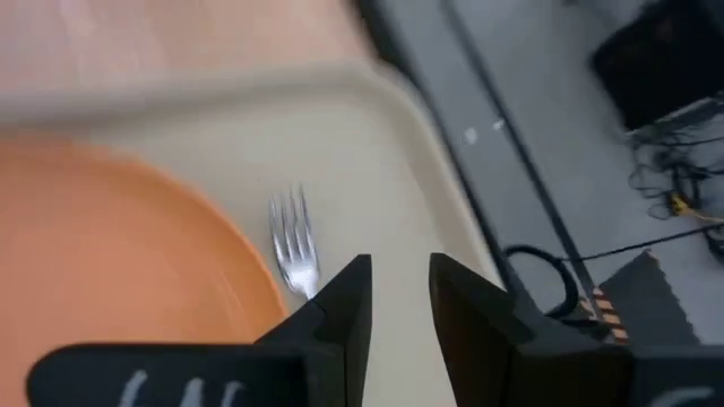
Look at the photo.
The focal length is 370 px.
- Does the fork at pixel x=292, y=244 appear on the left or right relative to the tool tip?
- Left.
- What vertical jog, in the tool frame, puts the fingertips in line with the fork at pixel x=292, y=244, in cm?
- Down by 4.4 centimeters.
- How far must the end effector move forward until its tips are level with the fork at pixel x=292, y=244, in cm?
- 10.2 centimeters.
